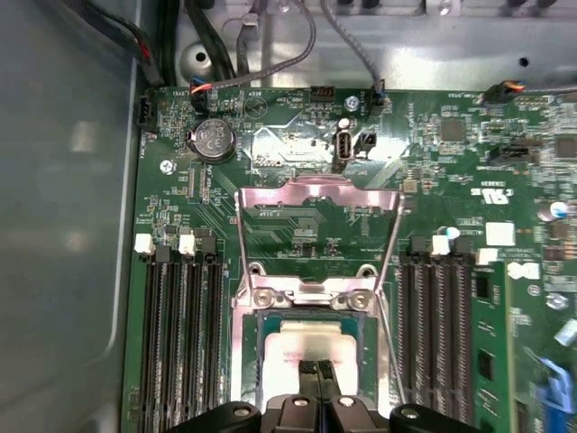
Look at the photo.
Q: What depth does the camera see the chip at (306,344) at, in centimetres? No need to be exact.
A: Roughly 17 cm.
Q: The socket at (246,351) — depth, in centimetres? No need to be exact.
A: Depth: 17 cm.
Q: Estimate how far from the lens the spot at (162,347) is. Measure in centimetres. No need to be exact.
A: The depth is 17 cm.
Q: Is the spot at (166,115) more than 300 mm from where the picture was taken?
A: No.
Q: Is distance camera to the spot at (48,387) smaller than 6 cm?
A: No.
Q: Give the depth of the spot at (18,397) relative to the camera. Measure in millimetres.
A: About 112 mm from the camera.
